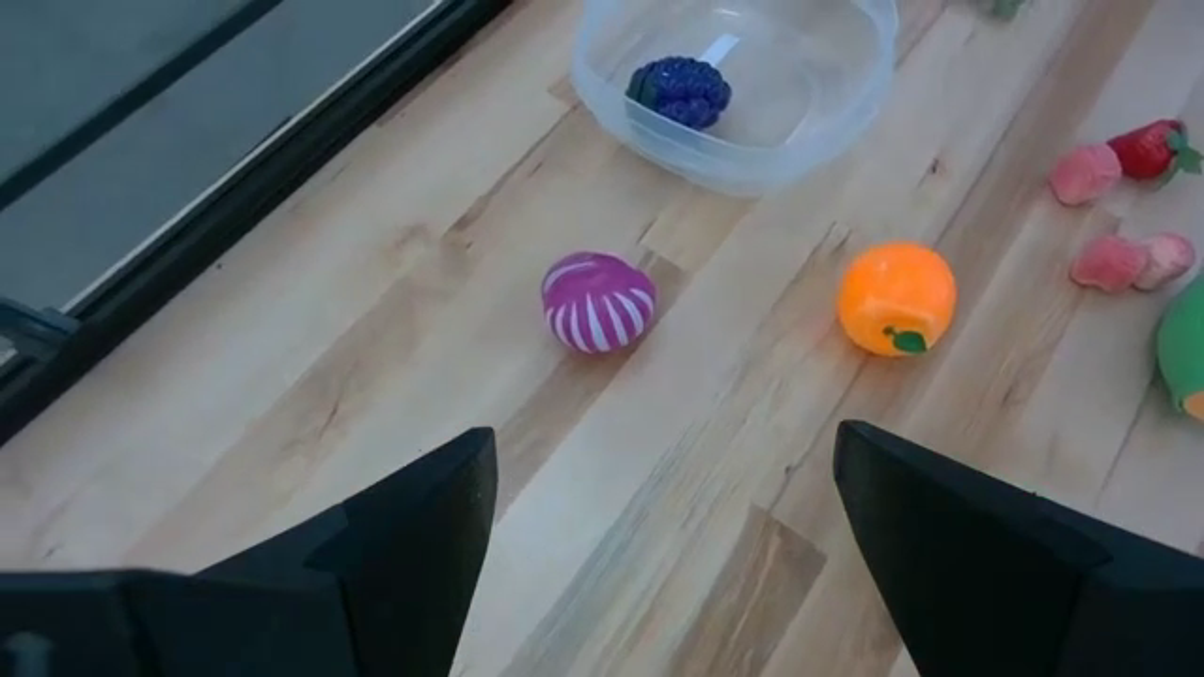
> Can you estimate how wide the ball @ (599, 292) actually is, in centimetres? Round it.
Around 5 centimetres, I'd say.
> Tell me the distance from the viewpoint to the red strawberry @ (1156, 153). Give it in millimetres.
The camera is 335 millimetres from the red strawberry @ (1156, 153).
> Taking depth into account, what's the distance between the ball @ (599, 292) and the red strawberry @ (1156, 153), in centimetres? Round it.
Close to 32 centimetres.
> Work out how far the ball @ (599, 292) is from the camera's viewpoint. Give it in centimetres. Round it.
That's 28 centimetres.
